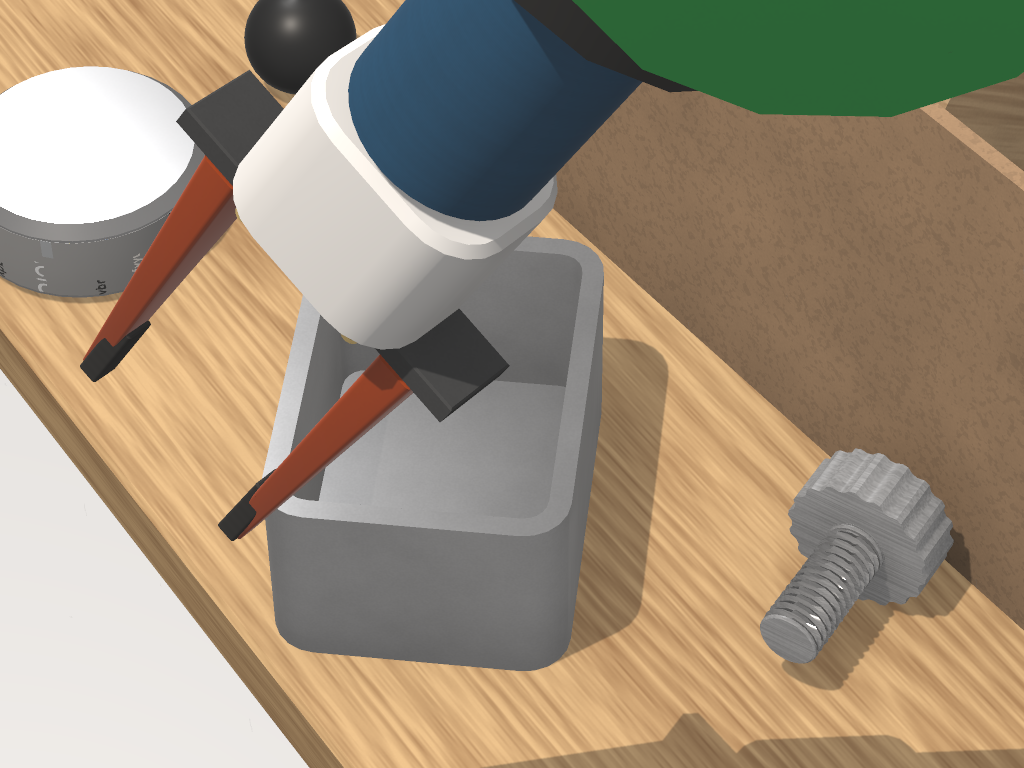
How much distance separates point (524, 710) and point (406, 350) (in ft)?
1.036

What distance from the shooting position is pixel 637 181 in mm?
1095

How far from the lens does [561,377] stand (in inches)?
42.94

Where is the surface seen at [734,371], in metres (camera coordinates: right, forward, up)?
(0.074, 1.102, 0.004)

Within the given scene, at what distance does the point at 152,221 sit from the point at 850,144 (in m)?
0.255

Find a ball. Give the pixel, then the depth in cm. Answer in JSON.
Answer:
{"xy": [295, 38], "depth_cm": 116.4}

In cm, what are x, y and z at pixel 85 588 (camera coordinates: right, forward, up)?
(-24.5, 191.4, -11.7)

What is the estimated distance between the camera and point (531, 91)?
64.3cm

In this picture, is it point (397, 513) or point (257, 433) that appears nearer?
point (397, 513)

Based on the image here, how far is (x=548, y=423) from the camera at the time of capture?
3.553 feet

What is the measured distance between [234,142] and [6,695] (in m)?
1.188

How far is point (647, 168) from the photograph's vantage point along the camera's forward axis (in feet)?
3.560

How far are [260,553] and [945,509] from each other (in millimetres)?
215

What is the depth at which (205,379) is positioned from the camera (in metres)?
1.101

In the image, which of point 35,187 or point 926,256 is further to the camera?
point 35,187

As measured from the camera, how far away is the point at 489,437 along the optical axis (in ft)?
3.541

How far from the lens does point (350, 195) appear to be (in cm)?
68.1

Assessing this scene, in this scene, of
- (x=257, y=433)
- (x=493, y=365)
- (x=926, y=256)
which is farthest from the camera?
(x=257, y=433)

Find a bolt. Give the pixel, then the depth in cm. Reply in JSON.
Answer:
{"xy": [855, 548], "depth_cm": 100.8}
